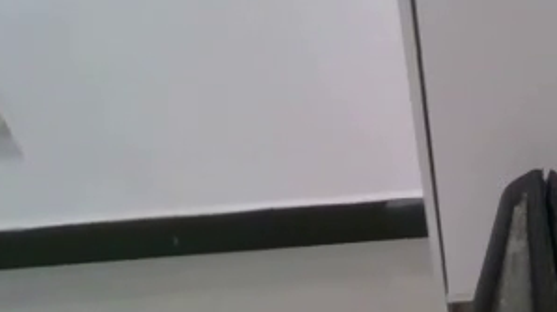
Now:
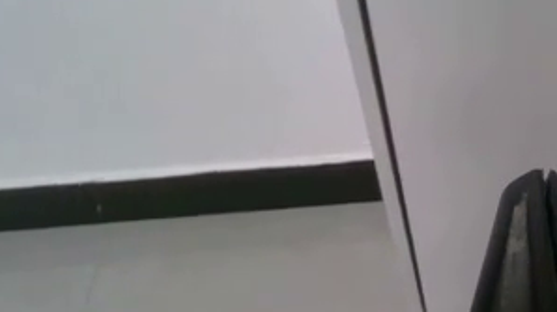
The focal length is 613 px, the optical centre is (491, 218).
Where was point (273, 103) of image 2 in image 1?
[332, 150]
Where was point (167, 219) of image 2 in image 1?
[235, 251]
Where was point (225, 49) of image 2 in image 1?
[300, 106]
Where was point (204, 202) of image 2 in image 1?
[268, 235]
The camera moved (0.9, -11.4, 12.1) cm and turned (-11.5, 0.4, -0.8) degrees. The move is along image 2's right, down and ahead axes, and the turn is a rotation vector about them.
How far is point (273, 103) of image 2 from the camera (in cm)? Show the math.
Match in image 1: (332, 150)
Lens distortion: small
Corrected for the turn = (332, 150) rotated by (11.5, -0.4, 0.8) degrees = (322, 18)
Shift in y = 18 - 103 = -85 px
Pixels from centre = 18 - 218 = -200 px
Depth = (focal length · move down - pixels from centre · move ahead) / shift = (613 · (-11.4) - (-200) · 12.1) / (-85) = (-6988.2 - (-2420)) / (-85) = -4568.2 / (-85) = 53.7 cm
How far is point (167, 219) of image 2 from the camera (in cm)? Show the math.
Match in image 1: (235, 251)
Lens distortion: small
Corrected for the turn = (235, 251) rotated by (11.5, -0.4, 0.8) degrees = (228, 124)
Shift in y = 124 - 219 = -95 px
Pixels from centre = 124 - 218 = -94 px
Depth = (focal length · move down - pixels from centre · move ahead) / shift = (613 · (-11.4) - (-94) · 12.1) / (-95) = (-6988.2 - (-1137.4)) / (-95) = -5850.8 / (-95) = 61.6 cm
